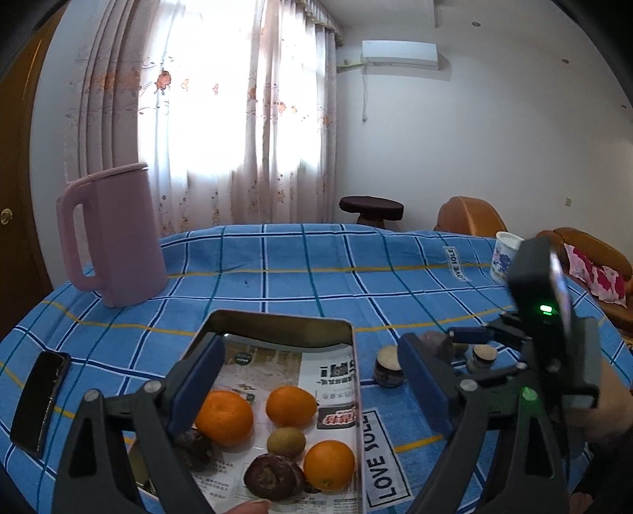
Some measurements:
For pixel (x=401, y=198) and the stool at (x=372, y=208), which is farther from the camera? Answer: I'd go with pixel (x=401, y=198).
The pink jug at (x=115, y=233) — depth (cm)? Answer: I'd say 26.5 cm.
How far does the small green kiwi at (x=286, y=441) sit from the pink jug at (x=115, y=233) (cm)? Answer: Somewhere around 34.2 cm.
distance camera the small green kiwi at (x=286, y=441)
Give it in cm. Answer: Around 14.0 cm.
